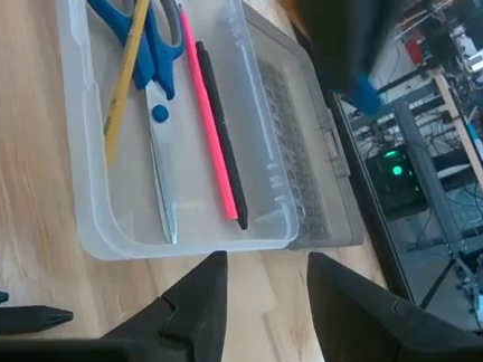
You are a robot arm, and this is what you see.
Q1. For the shortest reach from an image edge to the yellow pencil at pixel 123,77, should the arm enter from the right or left edge?
A1. left

Q2. Sliding the yellow pencil at pixel 123,77 away from the black pen at pixel 223,145? Push it left or right, as the camera sees it?
A2. left

